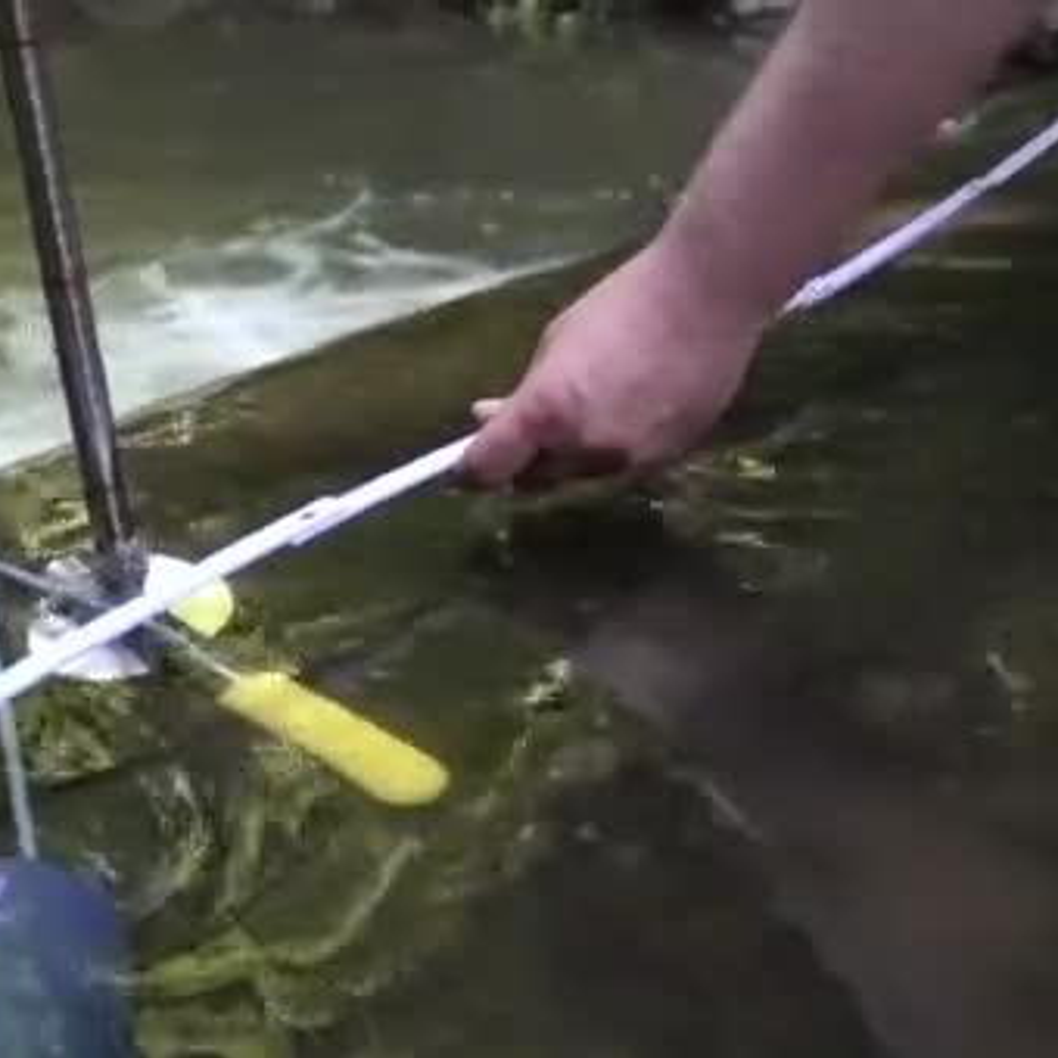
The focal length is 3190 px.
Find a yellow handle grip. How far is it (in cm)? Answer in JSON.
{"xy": [337, 739], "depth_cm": 146.6}
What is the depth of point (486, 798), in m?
1.43
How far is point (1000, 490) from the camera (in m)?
1.68
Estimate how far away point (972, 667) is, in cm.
149.2
